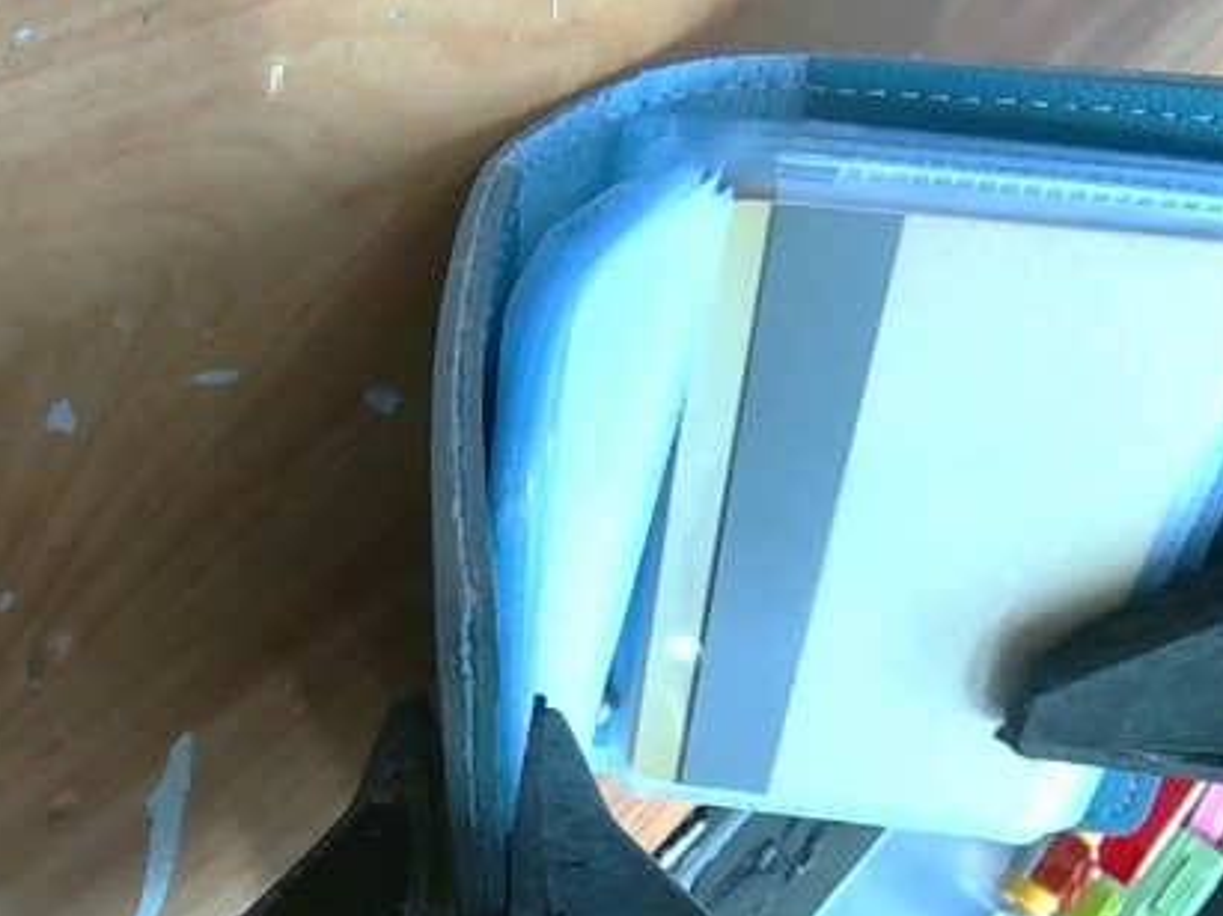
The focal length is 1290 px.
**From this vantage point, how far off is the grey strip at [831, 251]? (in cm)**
12.6 centimeters

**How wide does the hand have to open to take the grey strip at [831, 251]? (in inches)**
0.5 inches

